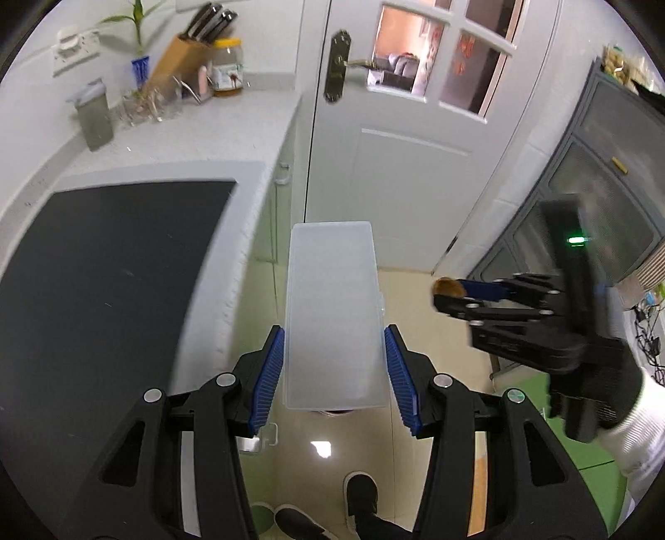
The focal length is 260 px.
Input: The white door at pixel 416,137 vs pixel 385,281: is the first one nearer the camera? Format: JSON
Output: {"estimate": true}
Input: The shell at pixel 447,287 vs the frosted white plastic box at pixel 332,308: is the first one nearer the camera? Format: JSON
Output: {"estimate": false}
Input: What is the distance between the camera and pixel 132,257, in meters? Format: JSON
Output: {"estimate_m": 0.211}
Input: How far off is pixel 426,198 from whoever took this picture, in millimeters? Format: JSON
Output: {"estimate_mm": 938}
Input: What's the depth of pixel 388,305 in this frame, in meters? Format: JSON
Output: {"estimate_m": 1.204}
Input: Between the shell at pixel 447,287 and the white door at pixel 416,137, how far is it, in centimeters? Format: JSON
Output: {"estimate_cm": 68.9}
